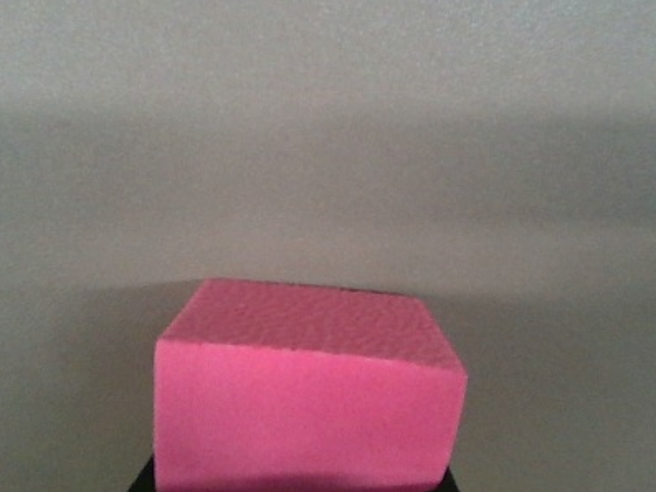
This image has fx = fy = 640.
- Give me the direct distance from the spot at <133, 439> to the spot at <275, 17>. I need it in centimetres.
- Around 12.1 centimetres, point to point.
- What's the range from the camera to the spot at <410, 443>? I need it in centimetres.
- Roughly 12.1 centimetres from the viewpoint.
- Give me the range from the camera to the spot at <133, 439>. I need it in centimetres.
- Depth: 18.2 centimetres.
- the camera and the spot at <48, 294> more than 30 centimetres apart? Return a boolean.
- false
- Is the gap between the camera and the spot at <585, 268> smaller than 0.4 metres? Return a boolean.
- true
